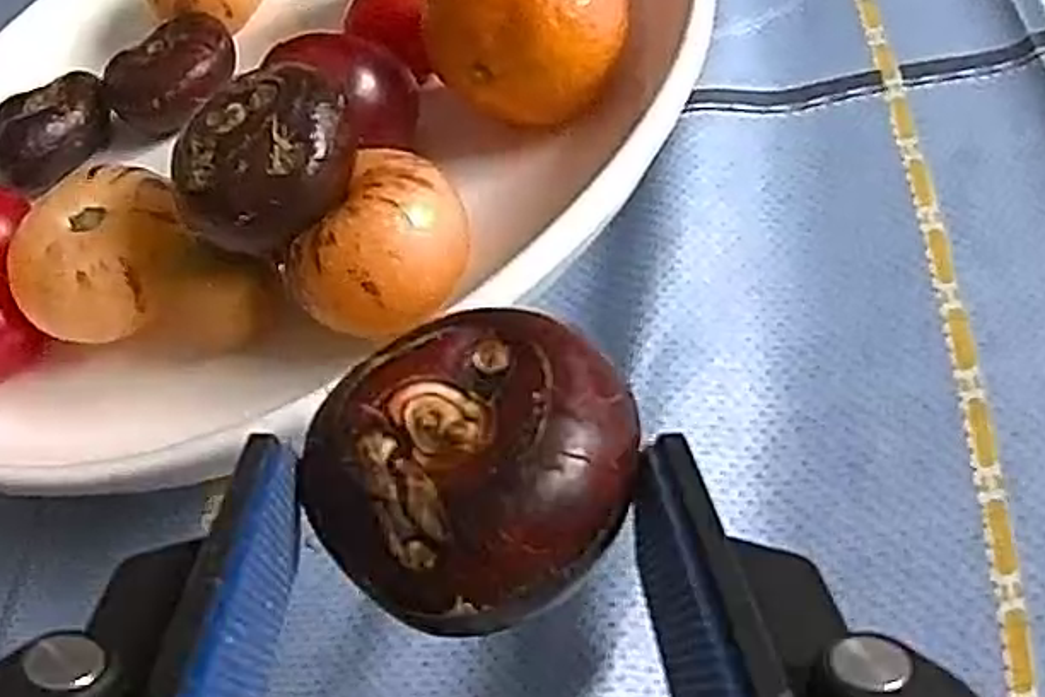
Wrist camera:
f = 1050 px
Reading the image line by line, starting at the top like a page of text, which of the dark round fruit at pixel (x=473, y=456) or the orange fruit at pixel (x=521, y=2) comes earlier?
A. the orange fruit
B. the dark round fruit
A
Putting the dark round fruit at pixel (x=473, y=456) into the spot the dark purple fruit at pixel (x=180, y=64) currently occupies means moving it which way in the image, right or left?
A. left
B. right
A
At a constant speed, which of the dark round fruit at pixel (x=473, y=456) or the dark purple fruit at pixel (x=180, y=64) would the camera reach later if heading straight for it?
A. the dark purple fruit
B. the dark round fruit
A
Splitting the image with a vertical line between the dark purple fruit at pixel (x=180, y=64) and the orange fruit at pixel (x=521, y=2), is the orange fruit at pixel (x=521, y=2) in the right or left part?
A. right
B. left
A
